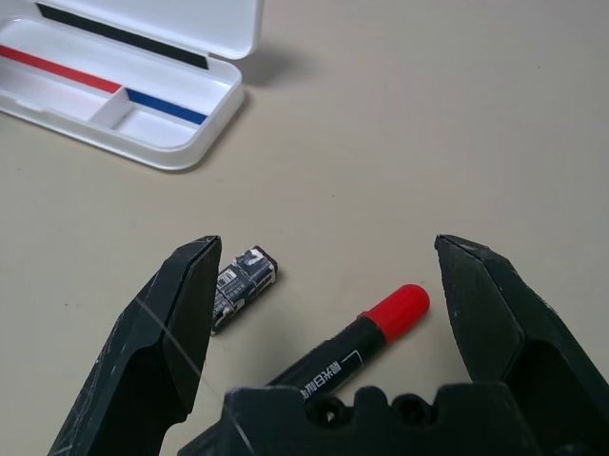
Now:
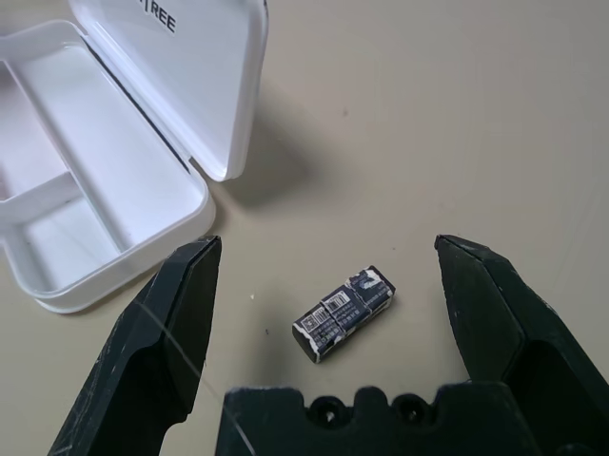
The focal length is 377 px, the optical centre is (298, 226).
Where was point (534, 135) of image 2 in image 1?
[396, 124]
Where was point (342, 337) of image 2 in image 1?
[230, 309]
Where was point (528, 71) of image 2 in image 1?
[392, 71]
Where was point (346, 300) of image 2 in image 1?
[233, 277]
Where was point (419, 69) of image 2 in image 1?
[299, 73]
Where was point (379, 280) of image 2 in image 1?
[261, 257]
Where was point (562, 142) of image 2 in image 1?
[419, 129]
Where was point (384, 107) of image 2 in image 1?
[268, 108]
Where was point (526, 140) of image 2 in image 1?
[390, 129]
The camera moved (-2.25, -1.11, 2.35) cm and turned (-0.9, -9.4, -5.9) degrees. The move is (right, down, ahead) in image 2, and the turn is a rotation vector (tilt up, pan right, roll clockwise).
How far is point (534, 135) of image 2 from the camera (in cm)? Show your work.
Same point in image 1: (396, 124)
Lens distortion: small
Without the rotation = (396, 124) rotated by (0.9, 9.4, 5.9) degrees = (477, 126)
Shift in x = 477 - 534 = -57 px
Pixels from centre = 477 - 298 = 179 px
Depth = (focal length * move right - pixels from centre * move ahead) / shift = (377 * (-2.25) - 179 * 2.35) / (-57) = (-848.25 - 420.65) / (-57) = -1268.9 / (-57) = 22.3 cm
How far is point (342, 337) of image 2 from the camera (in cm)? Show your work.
Same point in image 1: (230, 309)
Lens distortion: small
Without the rotation = (230, 309) rotated by (0.9, 9.4, 5.9) degrees = (285, 297)
Shift in x = 285 - 342 = -57 px
Pixels from centre = 285 - 298 = -13 px
Depth = (focal length * move right - pixels from centre * move ahead) / shift = (377 * (-2.25) - (-13) * 2.35) / (-57) = (-848.25 - (-30.55)) / (-57) = -817.7 / (-57) = 14.3 cm
